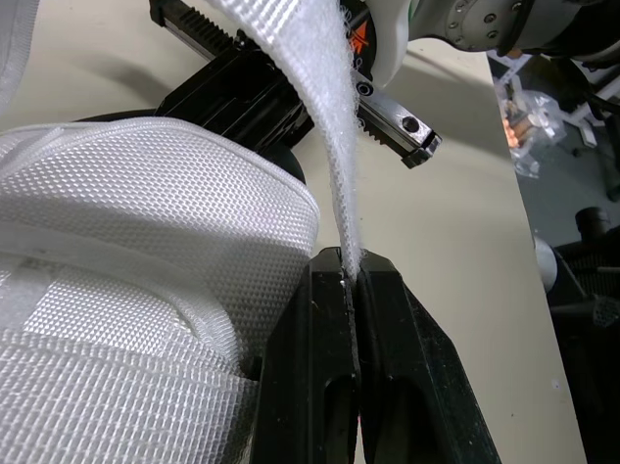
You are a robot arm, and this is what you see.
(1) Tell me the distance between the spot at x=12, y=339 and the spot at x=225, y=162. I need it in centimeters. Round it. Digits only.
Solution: 6
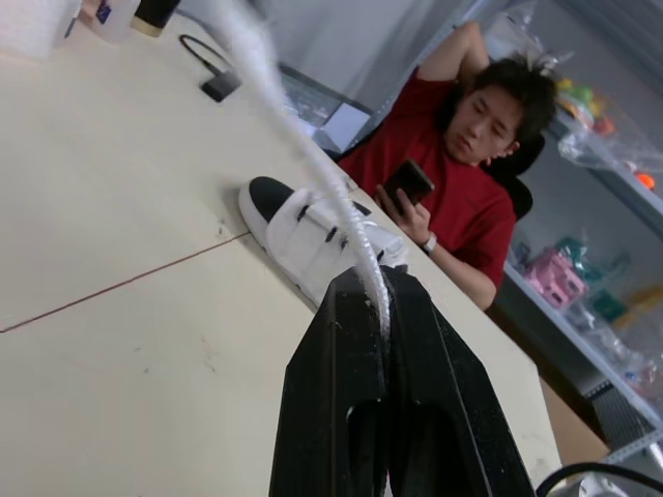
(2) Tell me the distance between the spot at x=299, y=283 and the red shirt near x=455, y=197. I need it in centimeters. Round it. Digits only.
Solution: 70
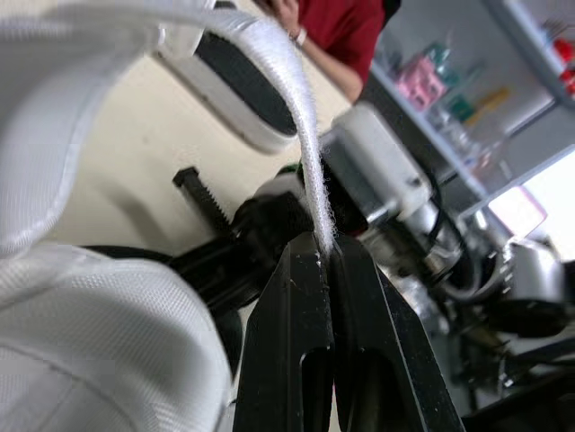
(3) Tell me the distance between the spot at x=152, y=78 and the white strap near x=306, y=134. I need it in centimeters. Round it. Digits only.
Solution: 24
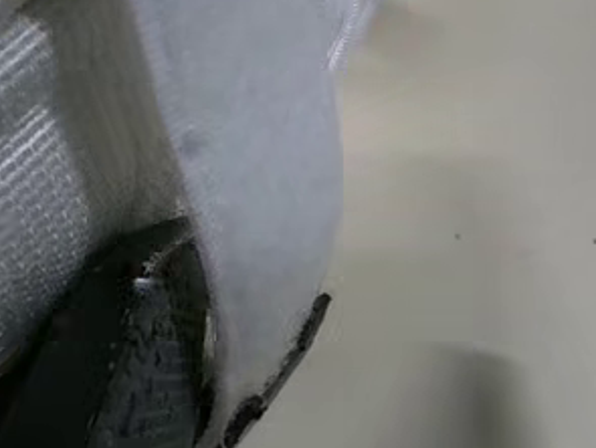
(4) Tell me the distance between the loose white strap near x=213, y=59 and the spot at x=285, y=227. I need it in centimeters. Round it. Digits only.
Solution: 2
